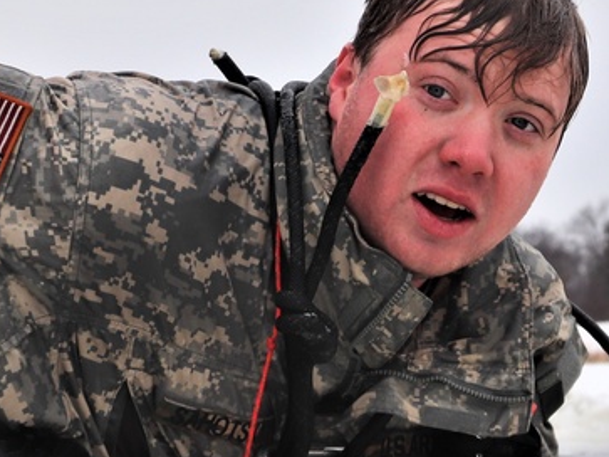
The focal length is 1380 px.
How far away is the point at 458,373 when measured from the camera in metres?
2.44

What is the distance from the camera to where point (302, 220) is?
2300 mm

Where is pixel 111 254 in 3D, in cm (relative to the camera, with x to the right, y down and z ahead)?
(-32, 4, 227)

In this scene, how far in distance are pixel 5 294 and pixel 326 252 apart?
0.53 metres

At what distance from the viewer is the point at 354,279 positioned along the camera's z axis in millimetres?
2327

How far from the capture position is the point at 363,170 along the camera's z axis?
231 cm

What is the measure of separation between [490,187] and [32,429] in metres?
0.84

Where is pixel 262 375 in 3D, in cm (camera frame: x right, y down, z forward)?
(-7, 25, 232)

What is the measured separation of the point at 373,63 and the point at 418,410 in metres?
0.60

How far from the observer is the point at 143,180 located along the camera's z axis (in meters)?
2.27

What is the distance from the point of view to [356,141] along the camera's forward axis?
2291 mm

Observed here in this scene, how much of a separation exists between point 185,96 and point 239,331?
0.44 meters

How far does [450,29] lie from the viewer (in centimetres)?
228

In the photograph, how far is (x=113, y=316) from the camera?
231 centimetres

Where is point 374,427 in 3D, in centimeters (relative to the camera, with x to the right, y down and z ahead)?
(13, 35, 245)

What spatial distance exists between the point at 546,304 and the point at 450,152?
1.76ft

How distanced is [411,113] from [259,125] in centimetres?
30

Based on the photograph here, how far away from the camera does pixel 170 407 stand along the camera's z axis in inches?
91.5
